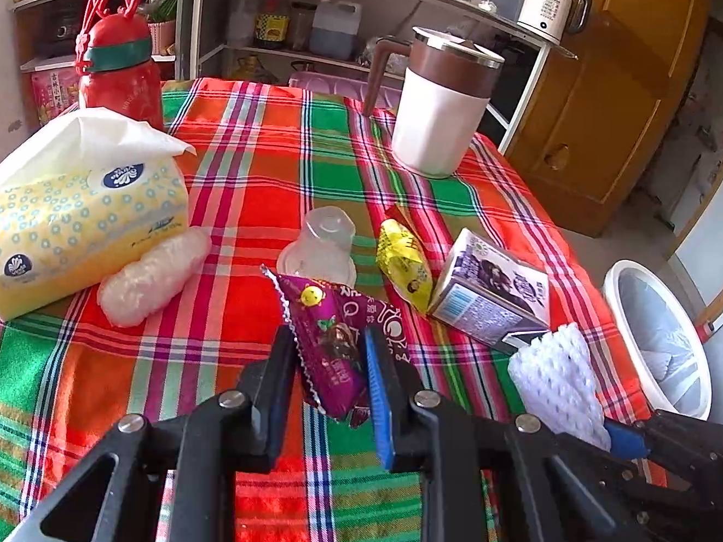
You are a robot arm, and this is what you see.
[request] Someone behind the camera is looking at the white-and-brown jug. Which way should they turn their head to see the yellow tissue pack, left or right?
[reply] left
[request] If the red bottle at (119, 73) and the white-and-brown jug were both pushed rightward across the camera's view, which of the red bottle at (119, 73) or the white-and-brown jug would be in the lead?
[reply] the white-and-brown jug
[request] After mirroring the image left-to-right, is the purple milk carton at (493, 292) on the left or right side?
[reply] left
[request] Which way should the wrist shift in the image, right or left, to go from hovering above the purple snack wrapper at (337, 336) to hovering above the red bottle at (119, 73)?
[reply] left
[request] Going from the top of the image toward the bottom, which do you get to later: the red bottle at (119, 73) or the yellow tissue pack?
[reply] the yellow tissue pack
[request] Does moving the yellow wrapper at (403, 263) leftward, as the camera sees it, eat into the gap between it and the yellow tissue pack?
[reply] yes
